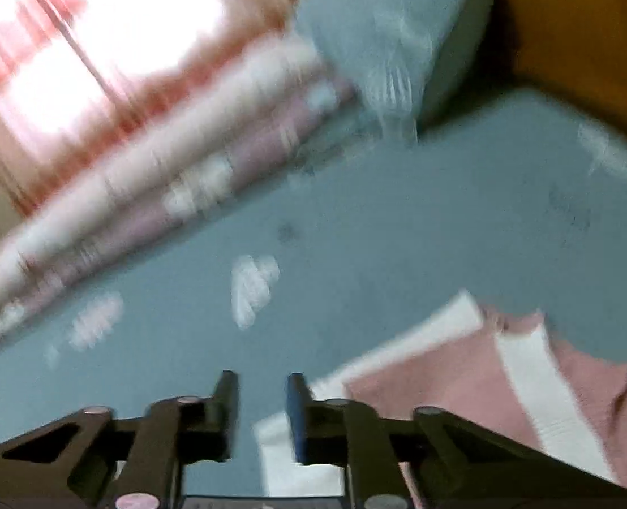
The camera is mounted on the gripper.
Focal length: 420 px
ok so pixel (258, 267) and pixel (128, 174), which one is further away from the camera in this shot Answer: pixel (128, 174)
Range to pixel (604, 205) in cm? Just the number. Answer: 33.3
Depth-wise, pixel (65, 140) or pixel (556, 41): which comes first? Answer: pixel (556, 41)
How far away from the viewer does pixel (118, 352) sit in cm? Just the number. Answer: 57.5
Range to pixel (524, 86) in cm? Just the number. Answer: 56.5
